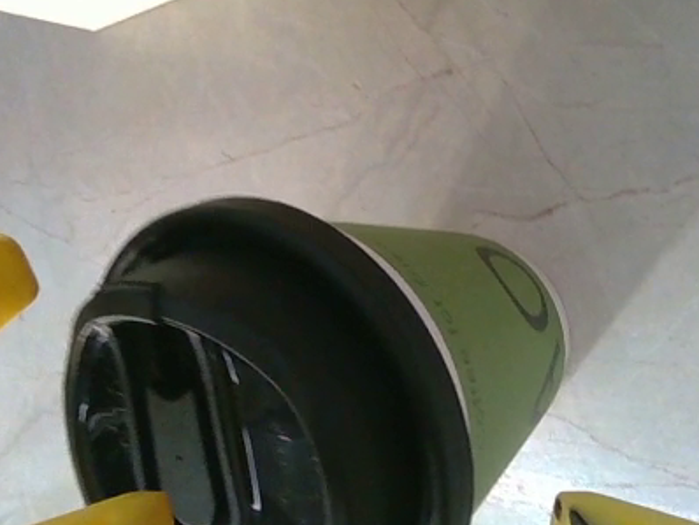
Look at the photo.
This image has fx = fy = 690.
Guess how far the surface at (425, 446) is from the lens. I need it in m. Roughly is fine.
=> 0.11 m from the camera.
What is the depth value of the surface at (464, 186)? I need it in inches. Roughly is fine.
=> Its depth is about 9 in.
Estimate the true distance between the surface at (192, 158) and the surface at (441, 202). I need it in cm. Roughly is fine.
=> Approximately 11 cm.
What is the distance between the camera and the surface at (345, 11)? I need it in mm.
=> 237 mm, roughly.
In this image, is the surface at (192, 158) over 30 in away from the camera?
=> no
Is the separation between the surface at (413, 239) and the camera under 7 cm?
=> no
